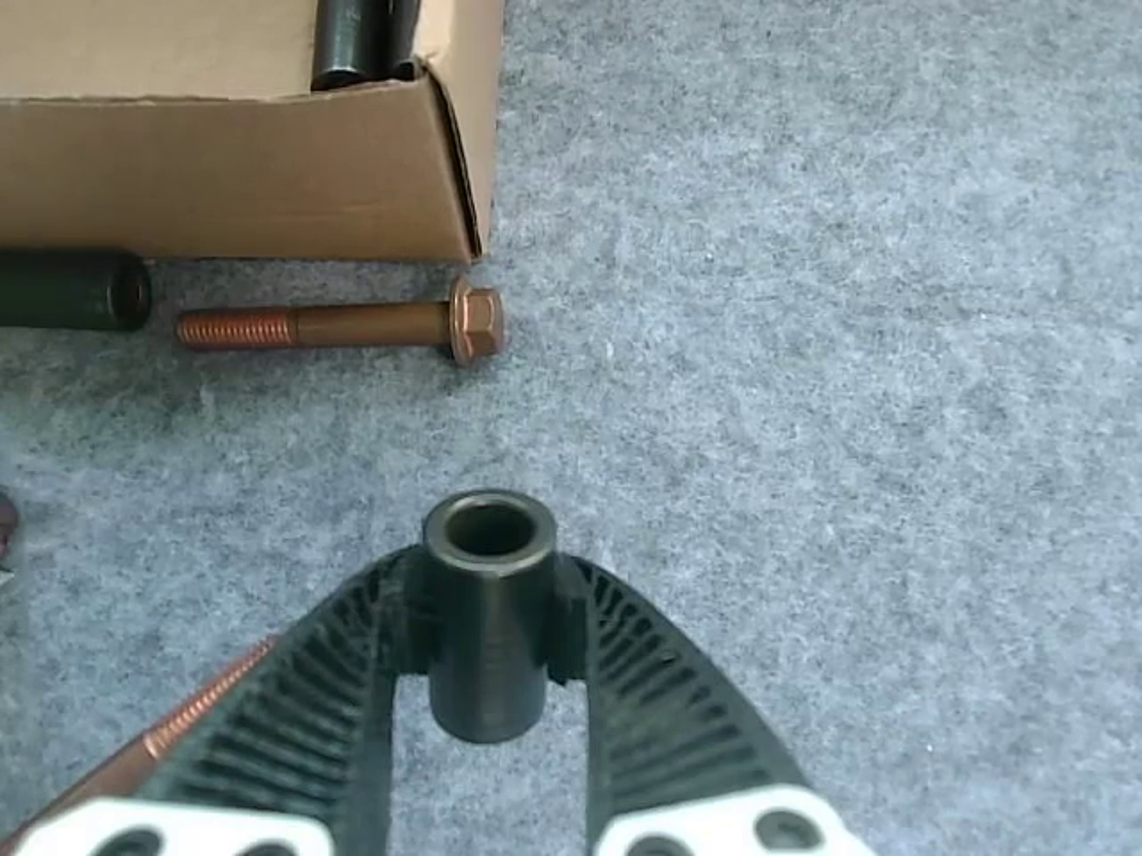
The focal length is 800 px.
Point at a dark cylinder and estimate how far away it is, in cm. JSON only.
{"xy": [489, 539], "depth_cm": 12.1}
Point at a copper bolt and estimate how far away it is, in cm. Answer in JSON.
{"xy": [466, 321], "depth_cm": 17.8}
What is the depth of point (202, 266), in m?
0.195
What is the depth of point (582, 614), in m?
0.113
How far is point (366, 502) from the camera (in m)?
0.184
